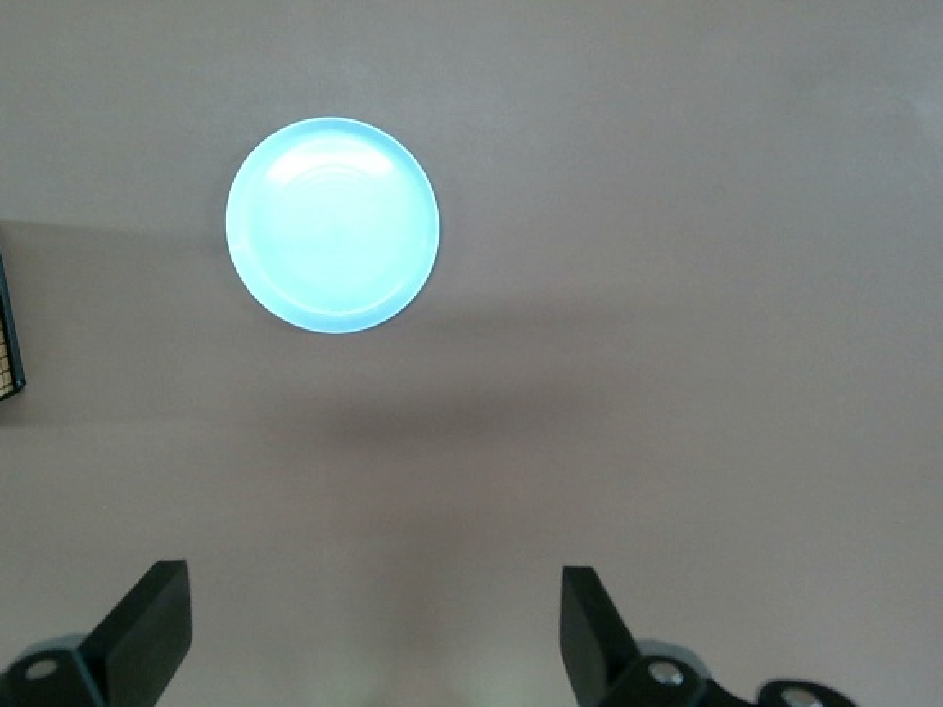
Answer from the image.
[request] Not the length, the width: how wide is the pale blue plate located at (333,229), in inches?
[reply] Probably around 7 in.
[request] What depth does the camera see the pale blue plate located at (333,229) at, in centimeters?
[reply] It's about 57 cm away.
